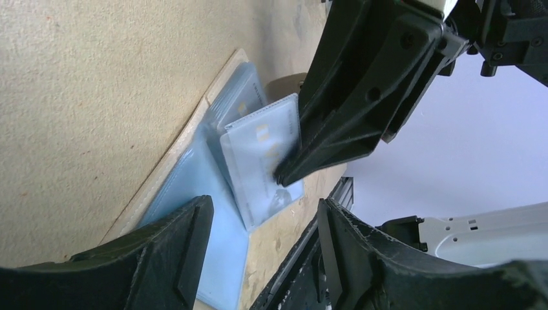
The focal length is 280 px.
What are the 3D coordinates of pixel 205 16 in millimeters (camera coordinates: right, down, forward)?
(-42, -81, 161)

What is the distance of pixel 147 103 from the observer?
0.12 metres

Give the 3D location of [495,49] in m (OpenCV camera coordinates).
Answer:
(0.157, -0.077, 0.198)

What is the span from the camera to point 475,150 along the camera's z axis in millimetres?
611

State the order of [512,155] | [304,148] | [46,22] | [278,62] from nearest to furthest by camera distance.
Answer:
1. [46,22]
2. [304,148]
3. [278,62]
4. [512,155]

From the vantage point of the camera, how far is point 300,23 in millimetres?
330

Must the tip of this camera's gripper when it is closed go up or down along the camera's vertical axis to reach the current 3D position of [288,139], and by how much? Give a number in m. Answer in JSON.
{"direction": "up", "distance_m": 0.035}

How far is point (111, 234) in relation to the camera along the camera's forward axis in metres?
0.11

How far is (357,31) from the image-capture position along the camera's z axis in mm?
164

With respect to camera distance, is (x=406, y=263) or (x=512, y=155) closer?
(x=406, y=263)

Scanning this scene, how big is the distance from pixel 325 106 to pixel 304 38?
18.9 centimetres

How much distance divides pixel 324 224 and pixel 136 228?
8.2 cm

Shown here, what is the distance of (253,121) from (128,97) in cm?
6.5

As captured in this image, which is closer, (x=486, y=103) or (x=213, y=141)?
(x=213, y=141)

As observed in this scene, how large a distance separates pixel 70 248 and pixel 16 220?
1.9cm

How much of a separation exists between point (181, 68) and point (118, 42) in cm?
3.7

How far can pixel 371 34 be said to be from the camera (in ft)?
0.54

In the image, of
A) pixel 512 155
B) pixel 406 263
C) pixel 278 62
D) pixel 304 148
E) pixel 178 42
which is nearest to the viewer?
pixel 406 263

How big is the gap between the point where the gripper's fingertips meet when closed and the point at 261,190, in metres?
0.04

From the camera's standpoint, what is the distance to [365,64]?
0.17m

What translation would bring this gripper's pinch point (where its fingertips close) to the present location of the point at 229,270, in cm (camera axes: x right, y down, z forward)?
(-2.3, 4.8, 2.8)

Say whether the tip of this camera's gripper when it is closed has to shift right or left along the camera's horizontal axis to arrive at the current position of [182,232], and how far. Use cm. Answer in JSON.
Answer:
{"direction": "left", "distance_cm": 2.9}

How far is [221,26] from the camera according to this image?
17.7cm

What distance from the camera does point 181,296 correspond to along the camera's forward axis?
0.10m

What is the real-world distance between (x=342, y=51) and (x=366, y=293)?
138 millimetres

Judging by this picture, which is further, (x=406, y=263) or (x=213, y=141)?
(x=213, y=141)

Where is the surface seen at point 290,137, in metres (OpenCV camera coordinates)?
(0.008, -0.012, 0.180)
